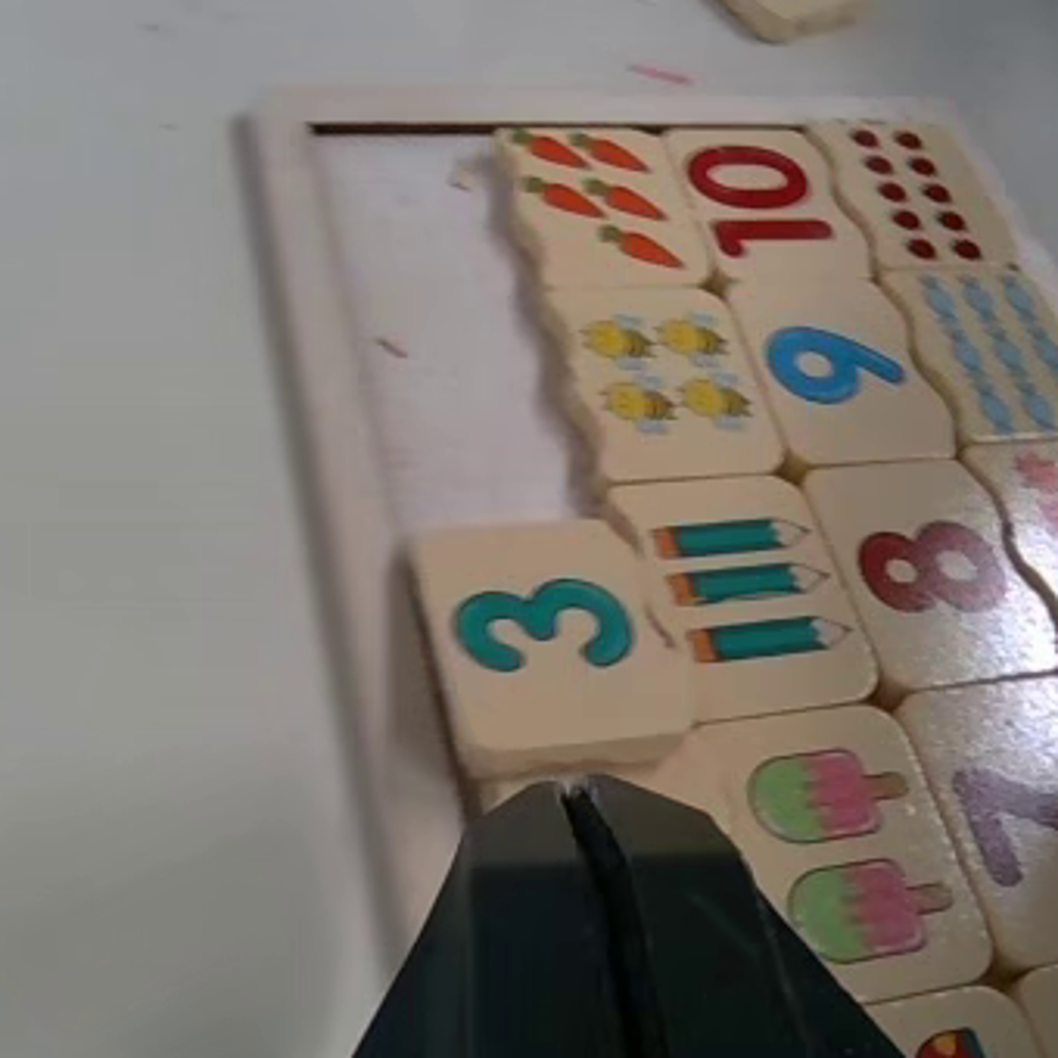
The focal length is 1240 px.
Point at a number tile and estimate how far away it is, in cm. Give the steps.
Position in the image: (558, 670)
Endpoints: (432, 658), (661, 633)
Size in the image = √((661 - 432)² + (658 - 633)²) = 230 px
Physical size ≈ 2.9 cm
Depth = focal length × physical size / size in the image = 1240 × 2.9 / 230 = 15.6 cm
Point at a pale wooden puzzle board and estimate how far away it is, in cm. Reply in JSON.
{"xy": [434, 415], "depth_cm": 17.0}
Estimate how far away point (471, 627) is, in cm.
14.9
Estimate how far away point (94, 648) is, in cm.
14.5
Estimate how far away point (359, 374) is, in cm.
17.1
